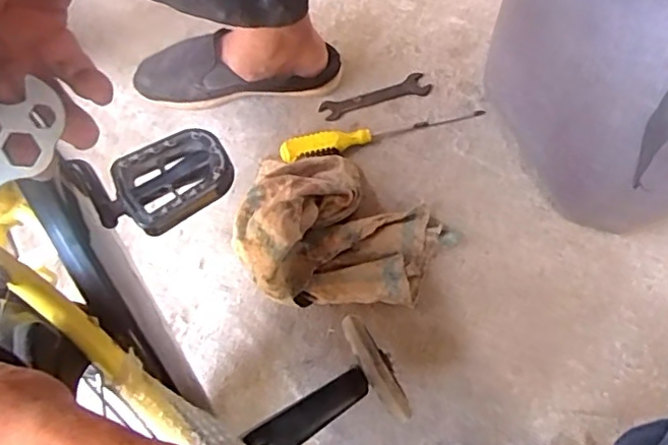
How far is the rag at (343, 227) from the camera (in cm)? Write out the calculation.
Edges: (233, 230), (449, 230)
True size parallel to the image plane ≈ 23.4 cm
Size in the image = 449 − 233 = 216 px
Focal length ≈ 570 px
Depth = focal length × true size ÷ size in the image = 570 × 23.4 ÷ 216 = 61.8 cm
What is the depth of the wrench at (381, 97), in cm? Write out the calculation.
Edges: (324, 112), (429, 83)
True size parallel to the image plane ≈ 13.8 cm
Size in the image = √((429 − 324)² + (112 − 83)²) = 109 px
Depth = focal length × true size ÷ size in the image = 570 × 13.8 ÷ 109 = 72.2 cm
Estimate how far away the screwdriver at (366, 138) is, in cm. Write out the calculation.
Edges: (279, 147), (480, 116)
True size parallel to the image plane ≈ 24.6 cm
Size in the image = √((480 − 279)² + (147 − 116)²) = 203 px
Depth = focal length × true size ÷ size in the image = 570 × 24.6 ÷ 203 = 69.1 cm
